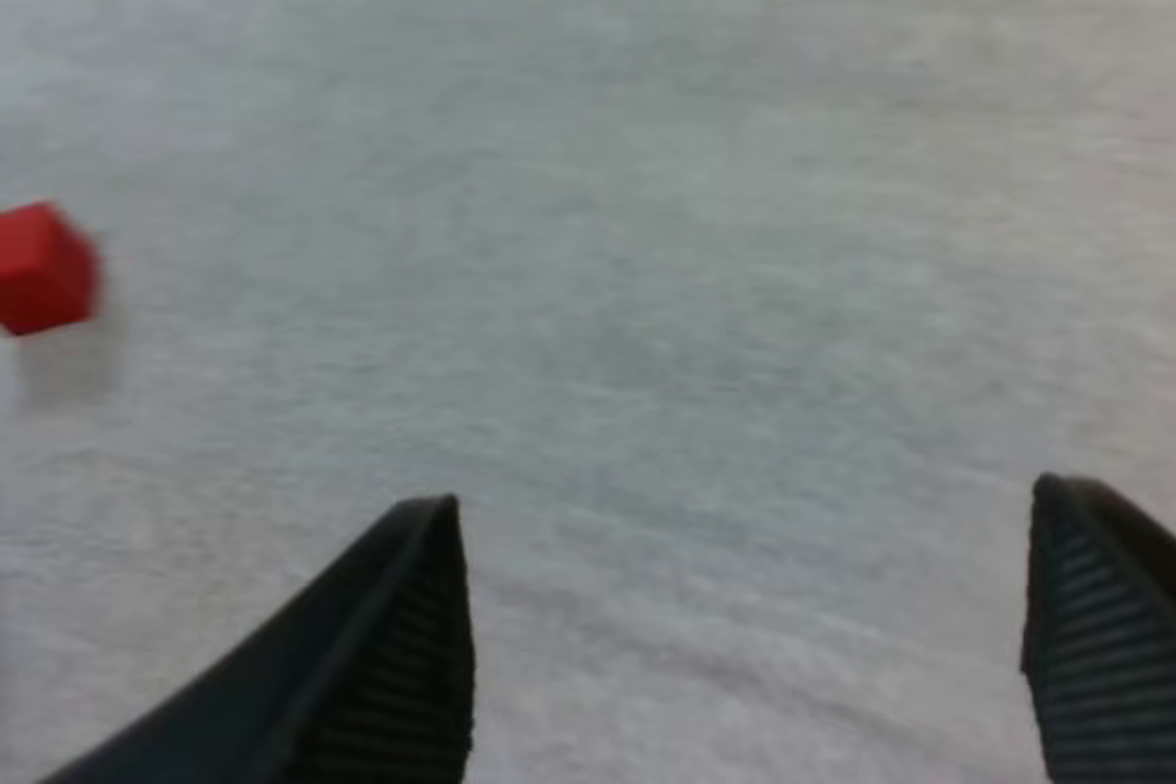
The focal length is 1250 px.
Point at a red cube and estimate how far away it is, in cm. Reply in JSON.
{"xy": [48, 256], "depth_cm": 53.6}
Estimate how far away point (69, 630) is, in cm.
45.8
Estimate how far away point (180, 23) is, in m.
0.666
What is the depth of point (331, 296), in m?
0.531
